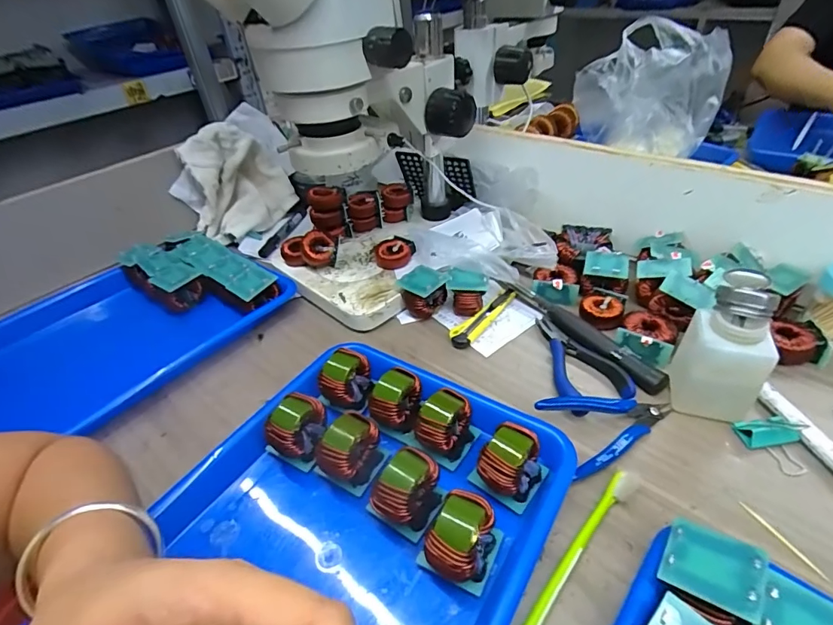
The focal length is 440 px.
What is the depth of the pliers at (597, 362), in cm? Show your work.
Edges: (534, 403), (636, 403)
Physical span parallel to the image plane ≈ 10.1 cm
Apparent span = 636 − 534 = 102 px
Distance from the camera = focal length × physical span ÷ apparent span = 440 × 10.1 ÷ 102 = 43.6 cm
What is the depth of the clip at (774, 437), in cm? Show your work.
Edges: (731, 426), (805, 426)
Physical span parallel to the image plane ≈ 5.8 cm
Apparent span = 805 − 731 = 74 px
Distance from the camera = focal length × physical span ÷ apparent span = 440 × 5.8 ÷ 74 = 34.5 cm
